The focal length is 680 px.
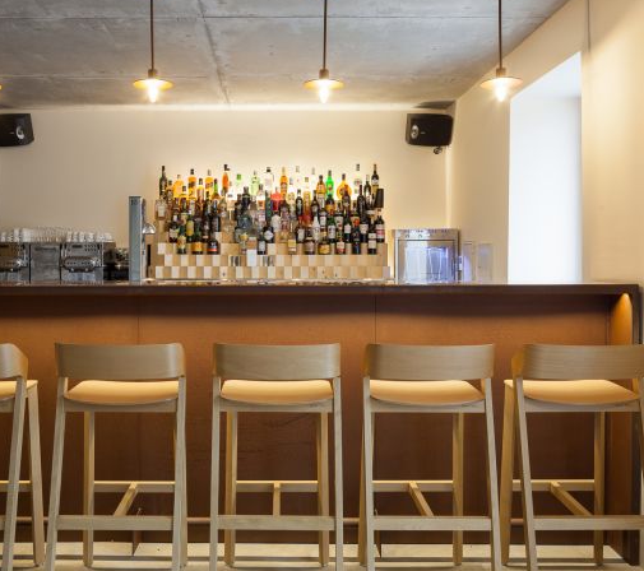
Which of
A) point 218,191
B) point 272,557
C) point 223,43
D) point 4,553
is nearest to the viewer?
point 4,553

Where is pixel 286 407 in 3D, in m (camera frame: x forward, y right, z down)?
(2.60, -0.14, 0.45)

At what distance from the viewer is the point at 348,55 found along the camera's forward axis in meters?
4.88

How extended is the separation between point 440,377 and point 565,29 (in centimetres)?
250

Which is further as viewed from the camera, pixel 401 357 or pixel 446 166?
pixel 446 166

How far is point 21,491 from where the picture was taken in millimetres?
2974

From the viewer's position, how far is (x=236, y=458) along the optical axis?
9.99 ft

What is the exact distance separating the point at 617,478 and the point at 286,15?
9.96ft

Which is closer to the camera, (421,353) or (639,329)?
(421,353)

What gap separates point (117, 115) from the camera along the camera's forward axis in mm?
6522

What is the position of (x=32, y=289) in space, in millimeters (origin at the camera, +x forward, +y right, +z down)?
(2912, -1275, 21)

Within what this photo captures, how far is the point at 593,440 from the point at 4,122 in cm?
563

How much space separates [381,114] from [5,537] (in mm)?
5291

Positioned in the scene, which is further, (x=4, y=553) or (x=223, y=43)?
(x=223, y=43)

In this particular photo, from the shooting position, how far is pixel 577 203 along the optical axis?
487cm

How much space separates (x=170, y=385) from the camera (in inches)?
110

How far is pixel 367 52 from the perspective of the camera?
4.83 meters

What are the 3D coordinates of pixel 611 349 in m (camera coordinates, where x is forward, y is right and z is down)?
(2.68, 1.08, 0.24)

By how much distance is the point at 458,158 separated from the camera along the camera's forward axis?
6.41 meters

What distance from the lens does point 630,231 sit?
3260mm

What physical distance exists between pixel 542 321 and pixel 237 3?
2.39 metres

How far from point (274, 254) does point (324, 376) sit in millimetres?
3097

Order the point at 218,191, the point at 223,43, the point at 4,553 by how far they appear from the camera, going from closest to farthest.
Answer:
1. the point at 4,553
2. the point at 223,43
3. the point at 218,191
